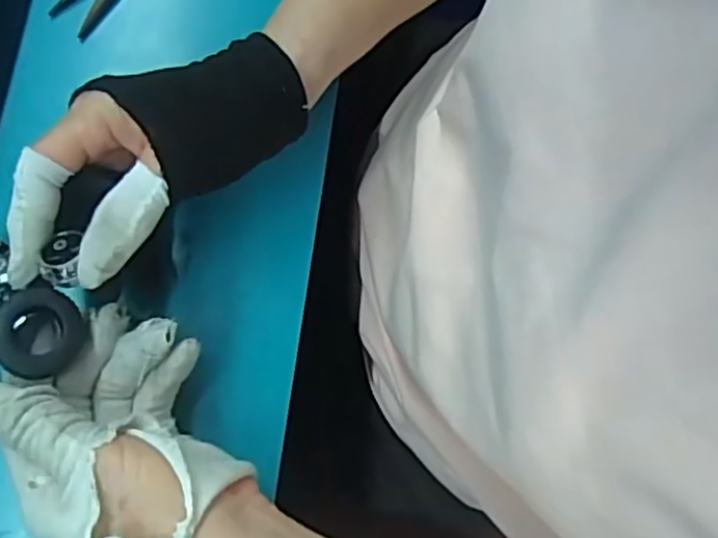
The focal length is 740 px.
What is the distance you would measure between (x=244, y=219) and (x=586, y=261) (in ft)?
0.592

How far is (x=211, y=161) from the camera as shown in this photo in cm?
30.1

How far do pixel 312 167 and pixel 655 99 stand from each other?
7.38 inches

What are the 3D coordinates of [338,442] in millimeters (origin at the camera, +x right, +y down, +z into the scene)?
(-17, 114, 506)

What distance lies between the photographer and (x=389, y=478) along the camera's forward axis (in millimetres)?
516

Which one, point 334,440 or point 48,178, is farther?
point 334,440

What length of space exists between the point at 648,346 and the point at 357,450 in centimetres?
29.9

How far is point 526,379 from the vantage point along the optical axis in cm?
28.8

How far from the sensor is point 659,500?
24.1 centimetres

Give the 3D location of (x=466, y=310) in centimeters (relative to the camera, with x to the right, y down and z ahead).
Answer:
(4.6, 1.7, 34.5)

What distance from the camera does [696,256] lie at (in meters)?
0.228

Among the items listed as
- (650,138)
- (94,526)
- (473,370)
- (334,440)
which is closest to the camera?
(650,138)

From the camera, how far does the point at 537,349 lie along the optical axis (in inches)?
11.09

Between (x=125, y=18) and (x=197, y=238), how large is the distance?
134 millimetres

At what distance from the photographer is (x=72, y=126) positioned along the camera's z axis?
28.5cm

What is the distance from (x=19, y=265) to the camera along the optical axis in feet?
0.957

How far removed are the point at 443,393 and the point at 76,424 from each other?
0.547 feet

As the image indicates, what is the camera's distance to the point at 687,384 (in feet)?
0.761

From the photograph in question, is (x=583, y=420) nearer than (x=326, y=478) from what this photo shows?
Yes

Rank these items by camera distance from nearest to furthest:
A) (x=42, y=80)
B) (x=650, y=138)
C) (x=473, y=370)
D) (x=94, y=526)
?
(x=650, y=138) < (x=94, y=526) < (x=473, y=370) < (x=42, y=80)

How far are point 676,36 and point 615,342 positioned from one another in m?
0.095

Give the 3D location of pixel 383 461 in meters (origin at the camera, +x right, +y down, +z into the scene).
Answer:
(0.013, 0.126, 0.512)

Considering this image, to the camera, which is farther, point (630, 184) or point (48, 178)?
point (48, 178)
